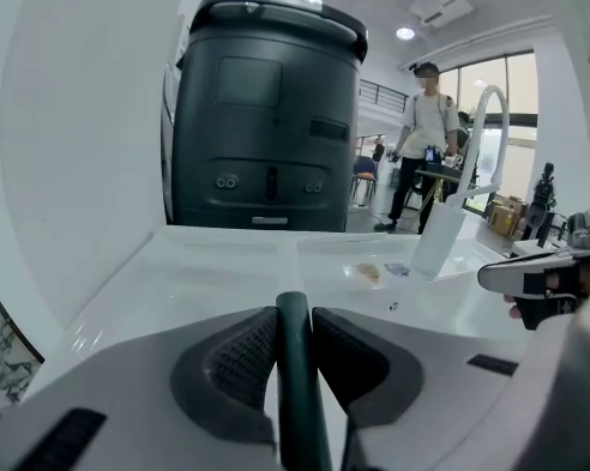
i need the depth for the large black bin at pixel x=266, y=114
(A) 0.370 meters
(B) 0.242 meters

A

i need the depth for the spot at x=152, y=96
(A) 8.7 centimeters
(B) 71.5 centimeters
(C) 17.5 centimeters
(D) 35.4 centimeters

C

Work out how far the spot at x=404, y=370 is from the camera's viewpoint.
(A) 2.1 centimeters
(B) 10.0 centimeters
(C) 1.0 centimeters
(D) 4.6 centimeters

D

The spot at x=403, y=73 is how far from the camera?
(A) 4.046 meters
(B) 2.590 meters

A

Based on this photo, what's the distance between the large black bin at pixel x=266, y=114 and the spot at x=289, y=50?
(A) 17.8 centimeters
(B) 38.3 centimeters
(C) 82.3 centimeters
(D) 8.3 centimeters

A

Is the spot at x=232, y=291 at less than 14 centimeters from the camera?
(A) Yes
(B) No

B

